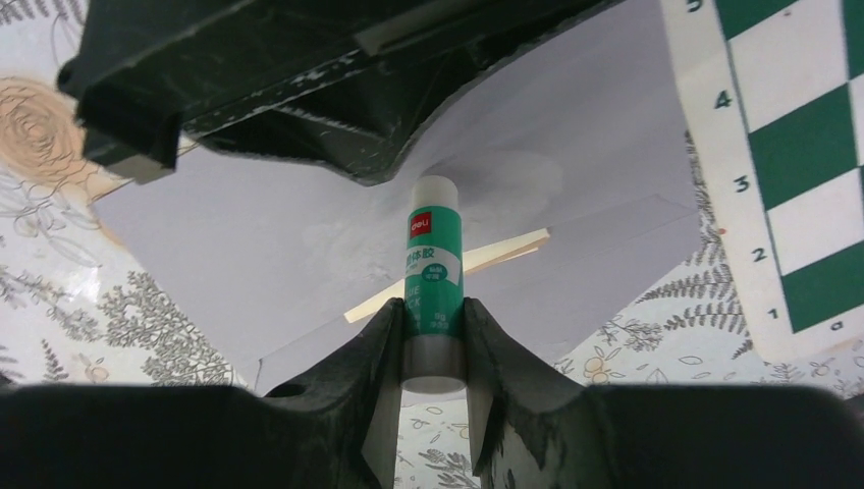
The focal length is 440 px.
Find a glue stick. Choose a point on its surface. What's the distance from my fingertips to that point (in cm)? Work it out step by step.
Where the fingertips would meet: at (433, 303), depth ≈ 14.9 cm
Glue stick: at (433, 354), depth ≈ 12.4 cm
Forward = object depth − fingertip depth = 12.4 − 14.9 = -2.5 cm
Right of the fingertips ≈ 0.0 cm
Down from the fingertips ≈ 1.1 cm
Straight-line distance = √(forward² + right² + down²) = √((-2.5)² + 0.0² + 1.1²) = 2.7 cm
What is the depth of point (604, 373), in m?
0.223
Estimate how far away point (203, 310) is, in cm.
19.7
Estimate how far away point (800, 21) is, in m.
0.148
